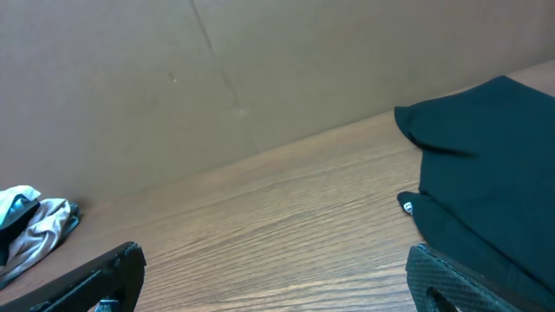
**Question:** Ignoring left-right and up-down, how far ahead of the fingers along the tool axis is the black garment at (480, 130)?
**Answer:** Roughly 12.1 in.

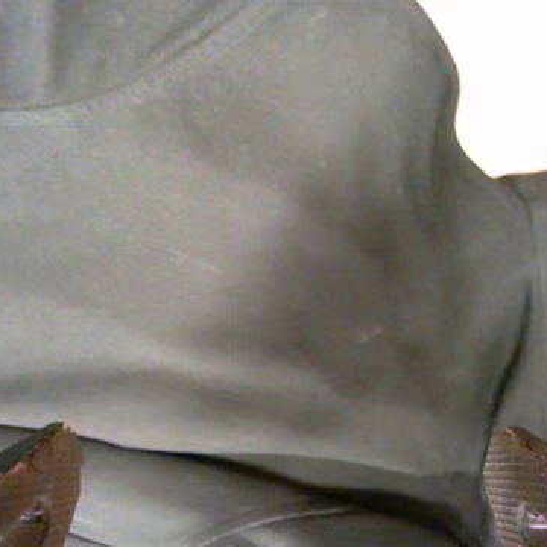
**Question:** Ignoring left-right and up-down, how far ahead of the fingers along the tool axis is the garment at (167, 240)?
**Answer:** Roughly 5.4 in.

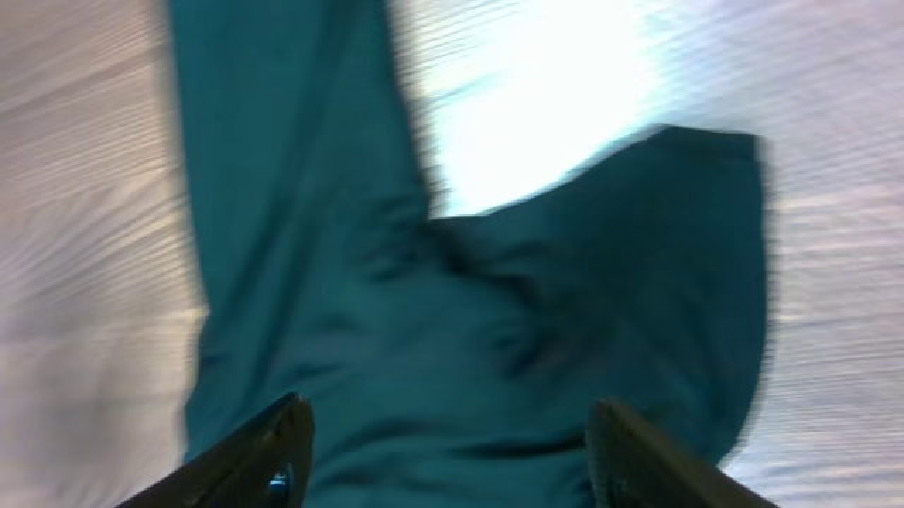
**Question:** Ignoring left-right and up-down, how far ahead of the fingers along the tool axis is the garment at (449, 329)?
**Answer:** Roughly 7.9 in.

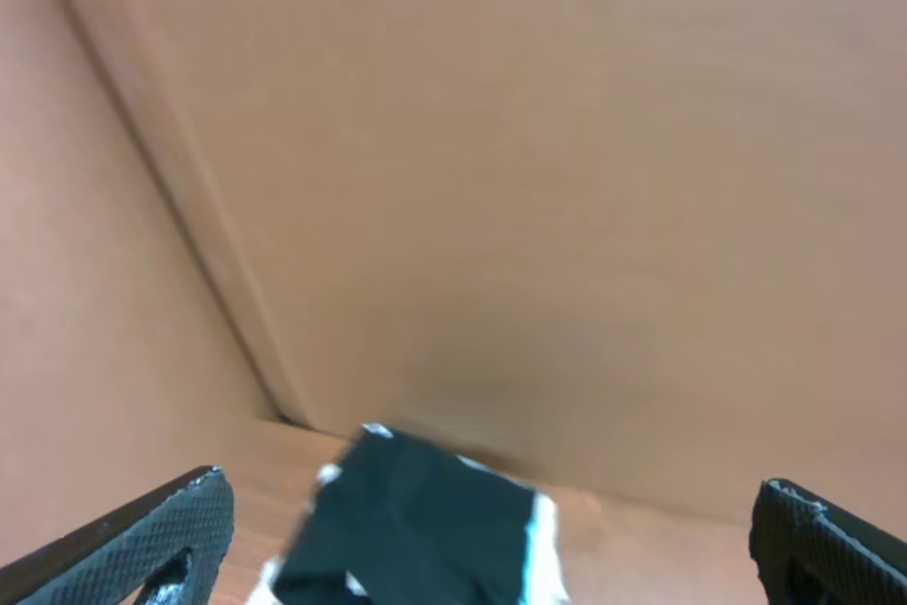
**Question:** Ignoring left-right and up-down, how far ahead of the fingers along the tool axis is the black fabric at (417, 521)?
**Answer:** Roughly 10.8 in.

